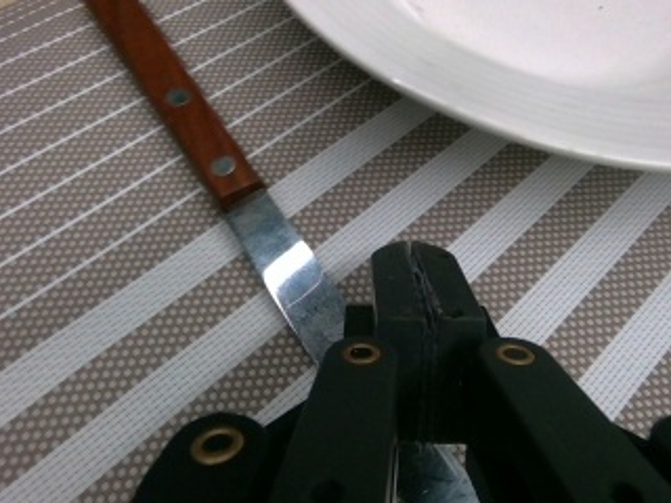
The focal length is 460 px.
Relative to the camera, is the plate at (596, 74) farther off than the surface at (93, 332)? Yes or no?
yes

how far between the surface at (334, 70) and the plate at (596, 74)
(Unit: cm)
8.3 centimeters

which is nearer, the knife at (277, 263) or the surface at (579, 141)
the surface at (579, 141)

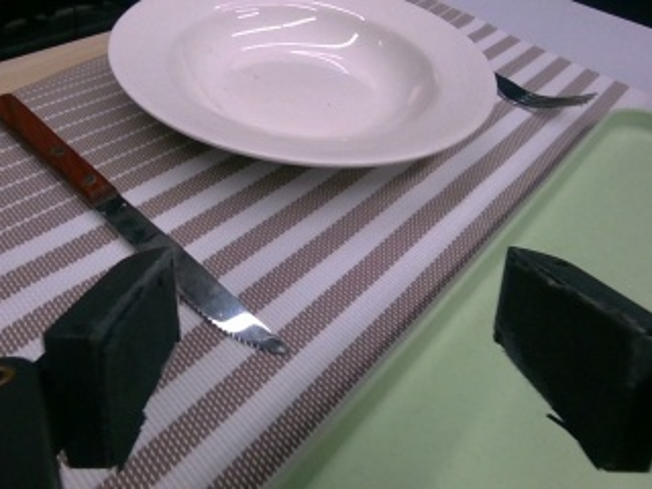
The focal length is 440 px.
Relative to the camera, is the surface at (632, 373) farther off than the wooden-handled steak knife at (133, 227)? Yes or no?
no

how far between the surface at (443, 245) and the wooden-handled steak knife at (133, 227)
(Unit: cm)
13.9 centimeters

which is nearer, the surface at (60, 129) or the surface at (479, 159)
the surface at (60, 129)

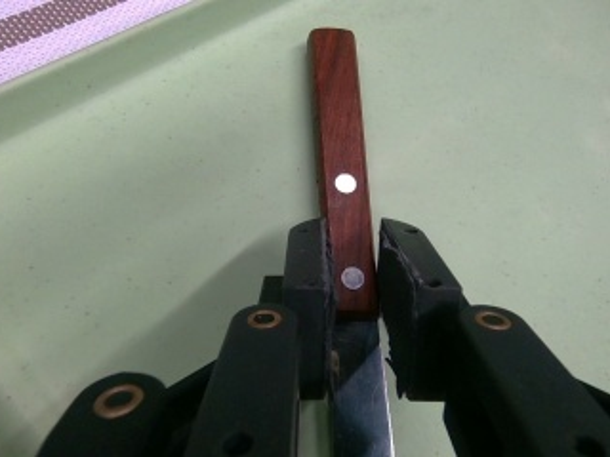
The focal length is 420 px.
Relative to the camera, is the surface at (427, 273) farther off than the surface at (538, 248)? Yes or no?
no

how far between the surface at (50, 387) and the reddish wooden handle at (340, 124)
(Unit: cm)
9.4 centimeters

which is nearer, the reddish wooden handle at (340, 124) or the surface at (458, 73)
the reddish wooden handle at (340, 124)

